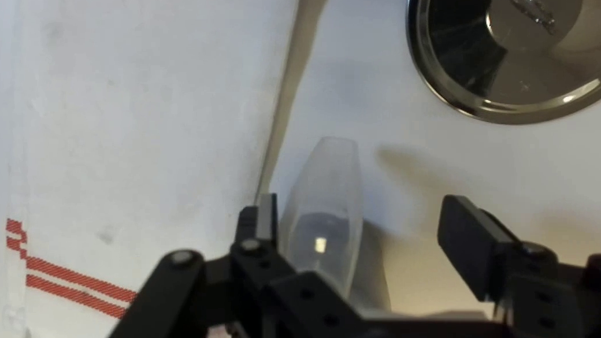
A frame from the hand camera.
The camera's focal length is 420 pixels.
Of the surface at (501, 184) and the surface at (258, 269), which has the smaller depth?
The surface at (258, 269).
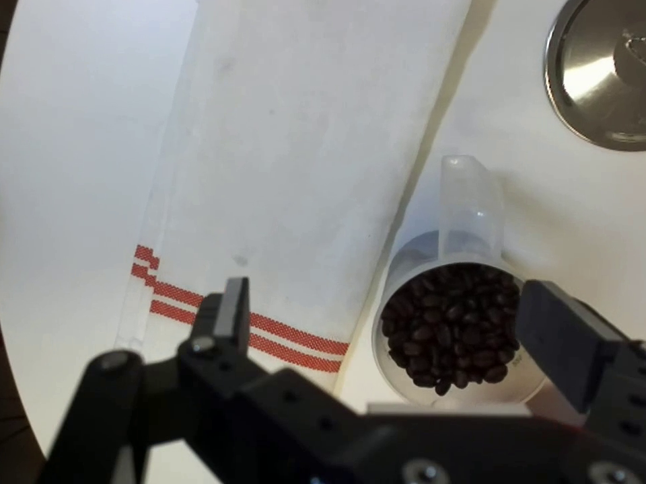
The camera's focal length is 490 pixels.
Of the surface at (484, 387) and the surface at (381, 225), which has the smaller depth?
The surface at (484, 387).
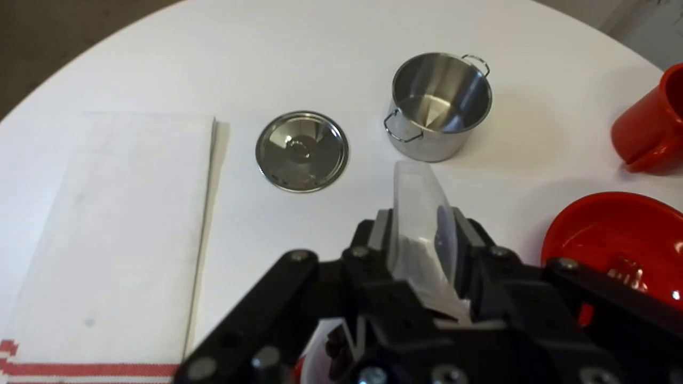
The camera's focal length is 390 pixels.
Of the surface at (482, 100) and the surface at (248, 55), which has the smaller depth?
The surface at (482, 100).
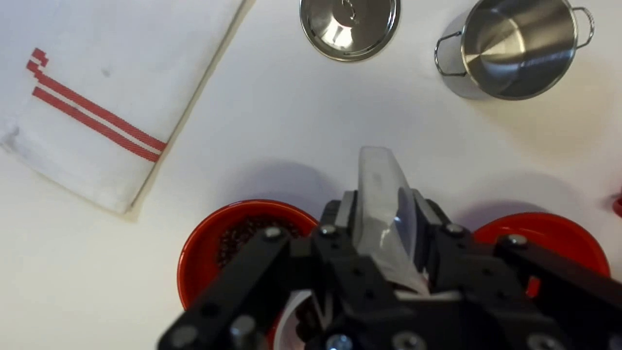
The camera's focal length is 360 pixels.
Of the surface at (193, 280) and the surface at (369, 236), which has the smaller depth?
The surface at (369, 236).
